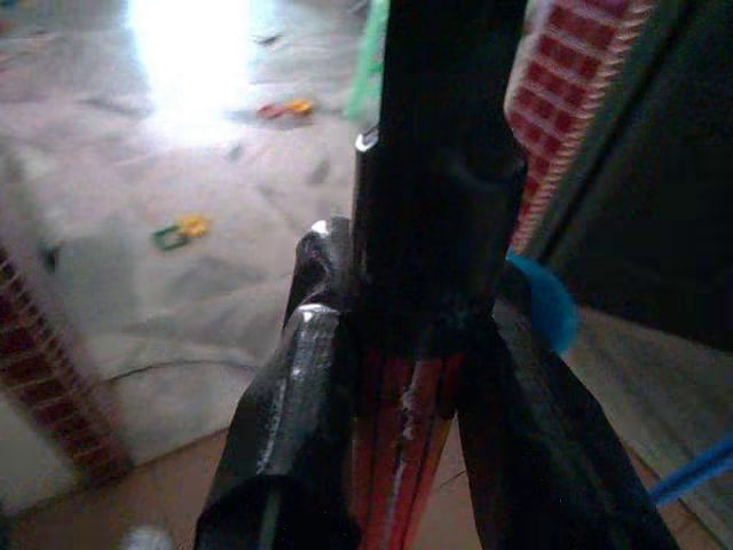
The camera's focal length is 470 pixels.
<question>Check whether the spot at (176, 232) lies at a greater depth than the red handle at (407, 440). (yes/no)</question>
<answer>yes</answer>
<question>Check whether the spot at (189, 402) lies at a greater depth than the spot at (393, 464). (yes/no)</question>
<answer>yes</answer>
<question>Check whether the spot at (367, 269) lies at a greater depth than the spot at (648, 398). (yes/no)</question>
<answer>no</answer>
<question>Check whether the spot at (513, 364) lies at a greater depth than the spot at (128, 369). (yes/no)</question>
<answer>no</answer>
<question>What is the Euclidean distance between the spot at (393, 464) and the red handle at (407, 440)? Report lengths in centimetres. Answer in a sentence.</question>
<answer>That's roughly 0.7 cm.</answer>
<question>Give an estimate of the distance between the spot at (367, 269) and the spot at (648, 398). Report lengths in centimetres. Tell me briefly.</question>
<answer>approx 120.3 cm</answer>
<question>Estimate the real-world distance between the spot at (176, 232) and the spot at (189, 402). Report lengths in centimetres. Tell me briefly.</question>
<answer>approx 49.5 cm</answer>
